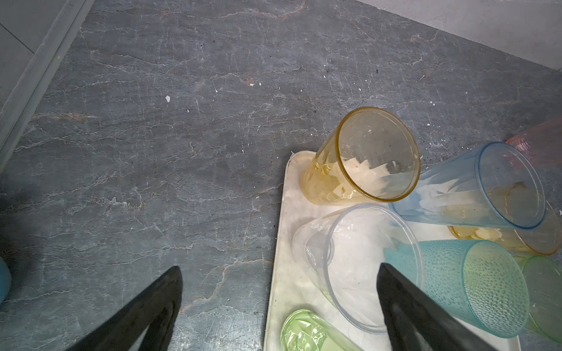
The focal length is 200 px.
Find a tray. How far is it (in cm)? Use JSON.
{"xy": [293, 294], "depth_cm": 25.7}
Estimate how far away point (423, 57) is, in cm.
43.7
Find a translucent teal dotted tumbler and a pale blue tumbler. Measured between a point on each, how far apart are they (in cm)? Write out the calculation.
Translucent teal dotted tumbler: pixel (475, 280), depth ~ 18.7 cm
Pale blue tumbler: pixel (483, 188), depth ~ 18.6 cm
Gap in the image plane ~ 8.3 cm
Depth gap = 18.7 - 18.6 = 0.1 cm
Total distance = sqrt(gap in the image plane**2 + depth gap**2) = sqrt(8.3**2 + 0.1**2) = 8.3 cm
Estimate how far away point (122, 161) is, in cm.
26.2
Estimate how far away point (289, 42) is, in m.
0.372
